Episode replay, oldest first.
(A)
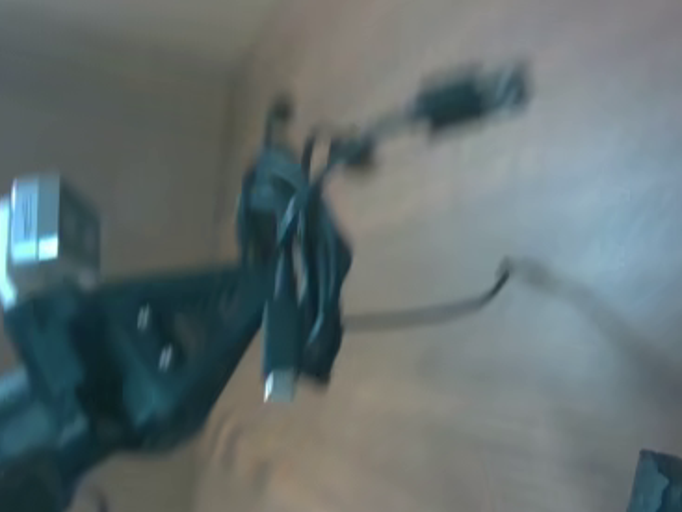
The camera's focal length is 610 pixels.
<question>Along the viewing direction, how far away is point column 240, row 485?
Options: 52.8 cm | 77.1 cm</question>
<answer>77.1 cm</answer>
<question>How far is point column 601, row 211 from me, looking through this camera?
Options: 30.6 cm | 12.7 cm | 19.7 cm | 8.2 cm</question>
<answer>30.6 cm</answer>
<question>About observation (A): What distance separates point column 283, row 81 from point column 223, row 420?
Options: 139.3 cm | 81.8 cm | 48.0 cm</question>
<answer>48.0 cm</answer>
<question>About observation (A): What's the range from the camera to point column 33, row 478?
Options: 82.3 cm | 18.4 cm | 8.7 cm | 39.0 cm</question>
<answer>8.7 cm</answer>
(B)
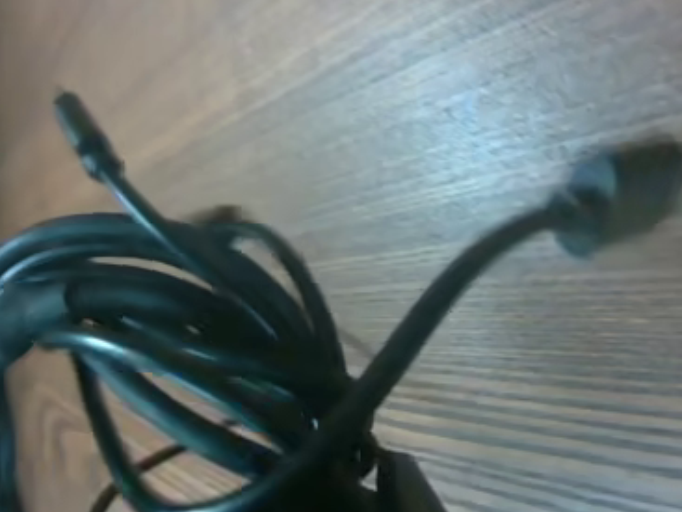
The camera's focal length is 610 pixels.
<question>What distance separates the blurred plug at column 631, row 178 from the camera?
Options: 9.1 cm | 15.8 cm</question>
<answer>15.8 cm</answer>
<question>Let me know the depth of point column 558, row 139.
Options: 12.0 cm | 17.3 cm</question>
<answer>17.3 cm</answer>
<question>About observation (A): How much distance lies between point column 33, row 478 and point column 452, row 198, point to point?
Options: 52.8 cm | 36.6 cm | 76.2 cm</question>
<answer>36.6 cm</answer>
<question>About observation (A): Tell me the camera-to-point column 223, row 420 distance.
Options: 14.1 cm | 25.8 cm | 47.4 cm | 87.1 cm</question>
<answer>87.1 cm</answer>
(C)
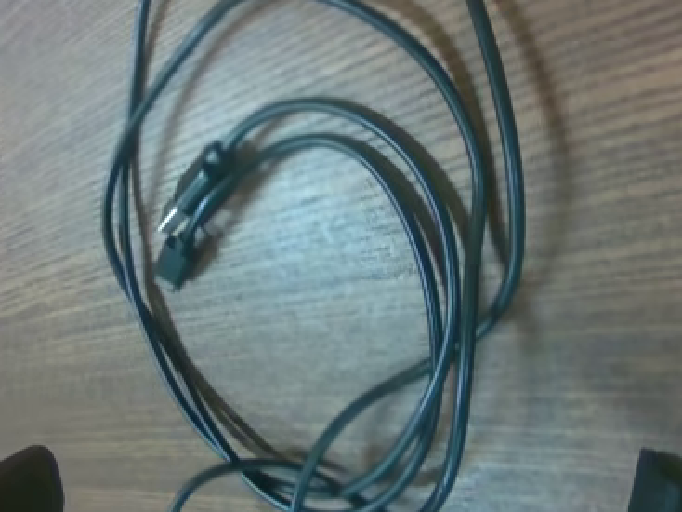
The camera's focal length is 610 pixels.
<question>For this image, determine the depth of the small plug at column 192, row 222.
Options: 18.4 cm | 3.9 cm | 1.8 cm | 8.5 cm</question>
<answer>18.4 cm</answer>
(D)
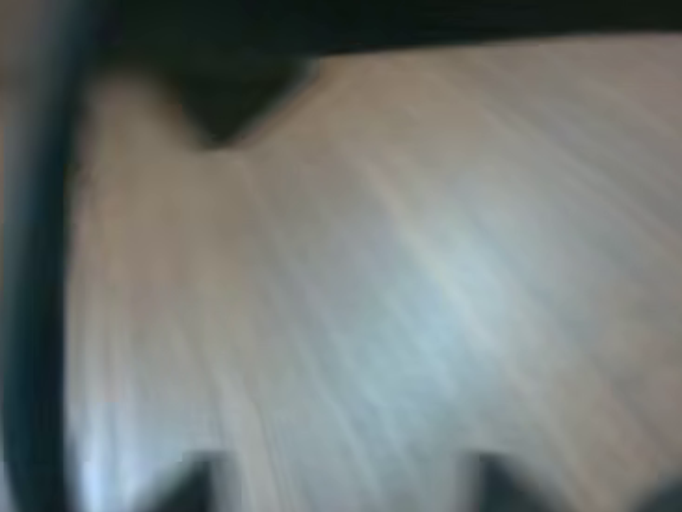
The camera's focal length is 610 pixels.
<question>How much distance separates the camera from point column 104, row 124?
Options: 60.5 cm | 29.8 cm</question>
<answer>60.5 cm</answer>
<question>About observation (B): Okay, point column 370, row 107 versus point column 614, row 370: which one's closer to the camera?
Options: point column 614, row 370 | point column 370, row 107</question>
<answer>point column 614, row 370</answer>
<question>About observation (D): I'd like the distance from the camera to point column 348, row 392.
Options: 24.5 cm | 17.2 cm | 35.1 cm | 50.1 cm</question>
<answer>35.1 cm</answer>
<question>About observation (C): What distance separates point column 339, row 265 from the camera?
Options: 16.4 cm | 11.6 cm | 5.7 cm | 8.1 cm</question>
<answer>16.4 cm</answer>
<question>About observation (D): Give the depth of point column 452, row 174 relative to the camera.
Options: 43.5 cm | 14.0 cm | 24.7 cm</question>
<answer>43.5 cm</answer>
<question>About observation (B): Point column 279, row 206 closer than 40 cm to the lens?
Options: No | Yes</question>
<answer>Yes</answer>
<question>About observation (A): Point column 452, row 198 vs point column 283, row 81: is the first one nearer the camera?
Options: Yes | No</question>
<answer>Yes</answer>
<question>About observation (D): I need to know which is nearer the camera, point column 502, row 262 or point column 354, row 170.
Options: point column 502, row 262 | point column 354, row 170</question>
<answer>point column 502, row 262</answer>
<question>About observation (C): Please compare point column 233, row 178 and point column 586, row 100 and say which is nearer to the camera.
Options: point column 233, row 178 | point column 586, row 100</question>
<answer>point column 586, row 100</answer>
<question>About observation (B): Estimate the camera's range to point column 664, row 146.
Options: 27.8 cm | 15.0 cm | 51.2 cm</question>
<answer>15.0 cm</answer>
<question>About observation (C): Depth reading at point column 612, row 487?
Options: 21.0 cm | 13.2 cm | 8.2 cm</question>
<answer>13.2 cm</answer>
